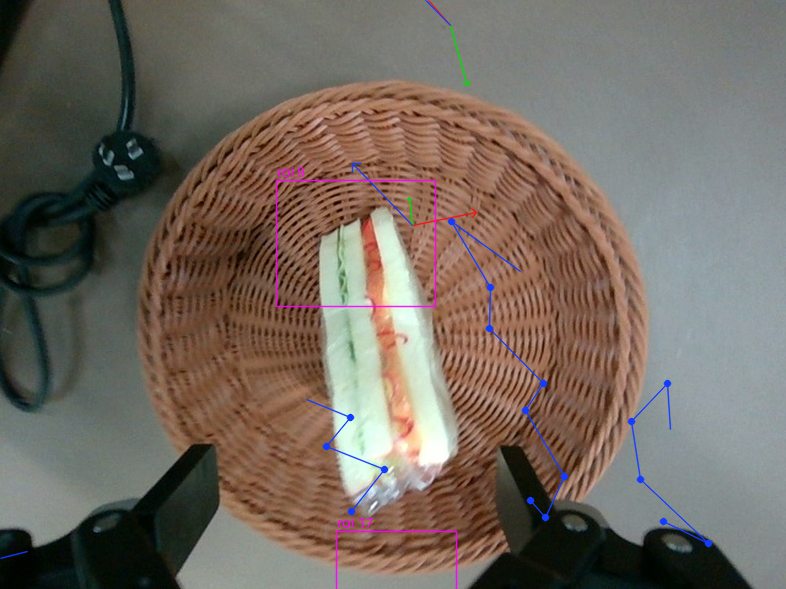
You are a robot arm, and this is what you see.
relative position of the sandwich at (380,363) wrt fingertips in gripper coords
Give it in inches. right 0.2 in; up 0.5 in; forward 2.5 in
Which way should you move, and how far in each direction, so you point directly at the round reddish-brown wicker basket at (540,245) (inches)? right 3.9 in; up 2.5 in
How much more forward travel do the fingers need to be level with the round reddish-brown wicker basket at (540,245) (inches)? 5.3 in
